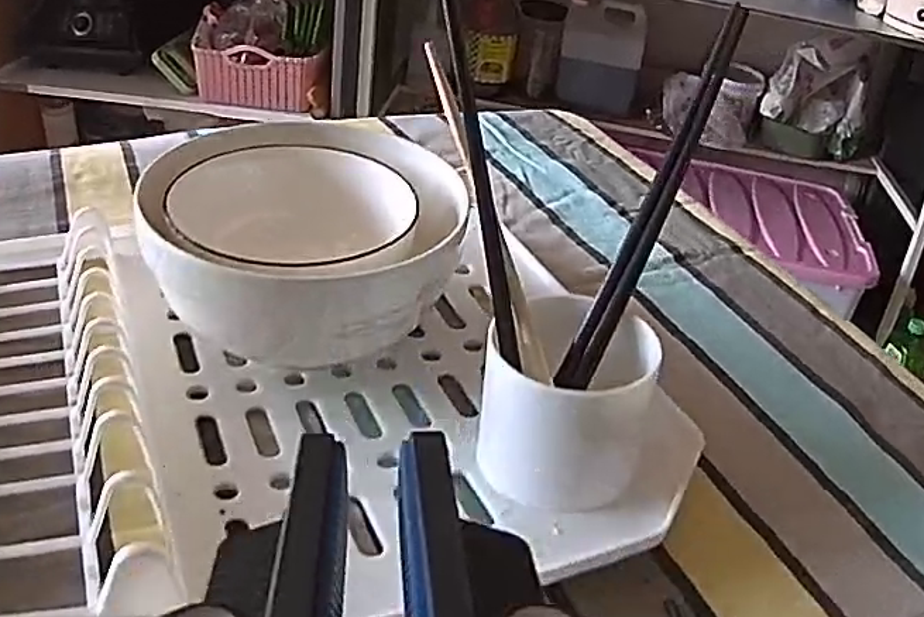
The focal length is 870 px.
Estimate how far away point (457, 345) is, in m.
0.43
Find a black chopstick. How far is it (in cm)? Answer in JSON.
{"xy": [598, 328], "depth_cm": 34.3}
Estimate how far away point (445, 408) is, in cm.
38.5
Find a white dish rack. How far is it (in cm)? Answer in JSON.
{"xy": [10, 460], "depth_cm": 33.1}
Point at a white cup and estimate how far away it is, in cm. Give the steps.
Position in the image: (550, 448)
Opposite edges: (483, 394), (648, 414)
Span in pixels = √((648 - 483)² + (414 - 394)²) = 166 px
Physical span ≈ 6.3 cm
Depth = focal length · physical span / span in pixels = 870 · 6.3 / 166 = 33.0 cm
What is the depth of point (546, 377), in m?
0.33
